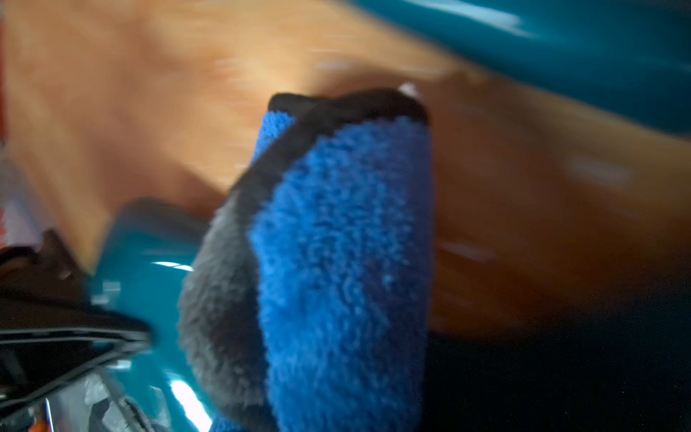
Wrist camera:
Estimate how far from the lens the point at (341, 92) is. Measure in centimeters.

11.2 cm

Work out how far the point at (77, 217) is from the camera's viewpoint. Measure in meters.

0.294 m

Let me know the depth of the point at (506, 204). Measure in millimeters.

90 mm

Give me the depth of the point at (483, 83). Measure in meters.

0.087 m

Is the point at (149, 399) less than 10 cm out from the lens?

nope

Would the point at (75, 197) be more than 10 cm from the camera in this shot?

yep

